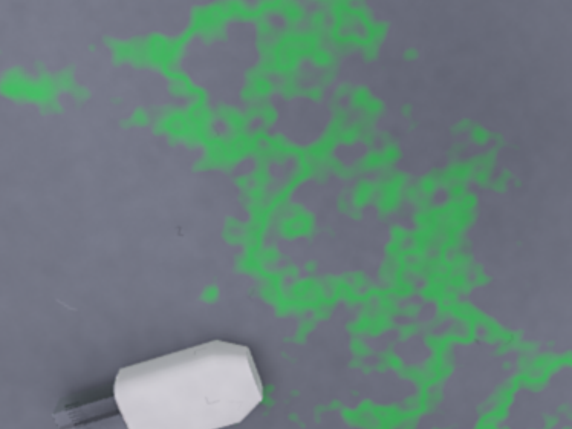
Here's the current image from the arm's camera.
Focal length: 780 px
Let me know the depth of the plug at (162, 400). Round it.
About 16 centimetres.
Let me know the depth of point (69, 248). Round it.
About 16 centimetres.
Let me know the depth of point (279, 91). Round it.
About 15 centimetres.
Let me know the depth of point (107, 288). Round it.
About 16 centimetres.
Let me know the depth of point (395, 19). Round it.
About 15 centimetres.
